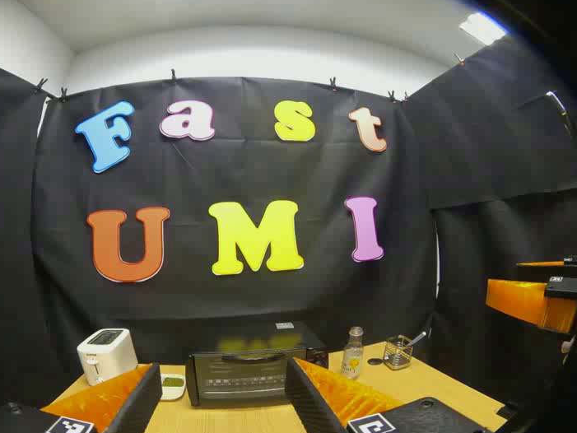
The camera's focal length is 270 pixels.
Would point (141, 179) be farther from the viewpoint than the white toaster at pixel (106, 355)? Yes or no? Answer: yes
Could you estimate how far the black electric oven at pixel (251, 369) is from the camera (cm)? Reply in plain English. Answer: I'd estimate 47.7 cm.
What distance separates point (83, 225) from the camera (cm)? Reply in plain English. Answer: 73.6 cm from the camera.
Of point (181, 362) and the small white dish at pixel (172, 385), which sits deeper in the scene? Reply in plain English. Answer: Point (181, 362) is further away.
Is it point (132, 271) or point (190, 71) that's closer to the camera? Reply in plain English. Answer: It's point (132, 271).
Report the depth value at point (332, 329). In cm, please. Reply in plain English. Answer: Roughly 90.6 cm.
